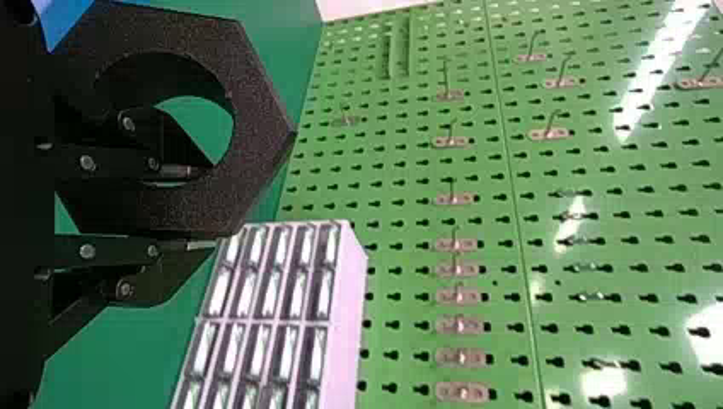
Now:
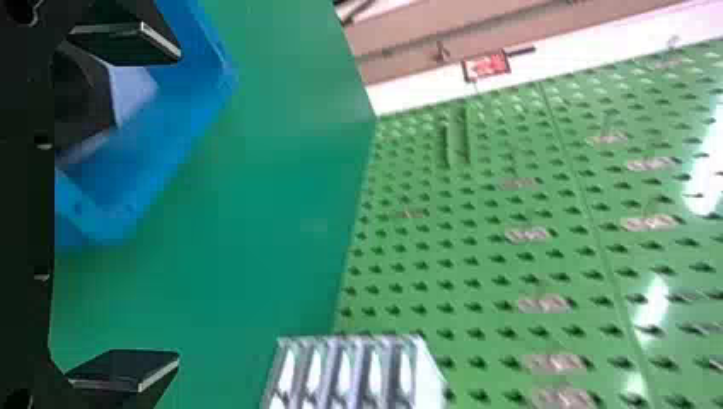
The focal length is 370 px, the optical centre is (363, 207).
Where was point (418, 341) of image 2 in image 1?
[343, 222]
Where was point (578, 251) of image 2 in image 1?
[489, 156]
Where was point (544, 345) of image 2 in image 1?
[450, 231]
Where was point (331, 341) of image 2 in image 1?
[271, 225]
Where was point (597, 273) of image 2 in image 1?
[501, 175]
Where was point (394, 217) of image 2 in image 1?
[335, 123]
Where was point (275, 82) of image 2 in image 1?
out of view
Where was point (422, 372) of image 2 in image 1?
[344, 245]
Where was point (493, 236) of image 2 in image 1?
[421, 142]
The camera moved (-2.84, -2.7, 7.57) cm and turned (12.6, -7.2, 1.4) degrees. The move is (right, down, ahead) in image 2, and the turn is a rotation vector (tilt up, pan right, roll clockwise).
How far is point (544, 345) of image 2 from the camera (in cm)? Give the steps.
In image 1: (450, 231)
Lens distortion: small
Without the rotation = (450, 231) rotated by (-12.6, 7.2, -1.4) degrees = (507, 315)
Parallax in x = 507 - 544 = -37 px
Pixels from centre = 507 - 363 = 144 px
Depth = (focal length * move right - pixels from centre * move ahead) / parallax = (370 * (-2.84) - 144 * 7.57) / (-37) = (-1050.8 - 1090.08) / (-37) = -2140.88 / (-37) = 57.9 cm
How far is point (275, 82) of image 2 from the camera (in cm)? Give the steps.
In image 1: out of view, so can't triangulate
Depth ~ 65.0 cm
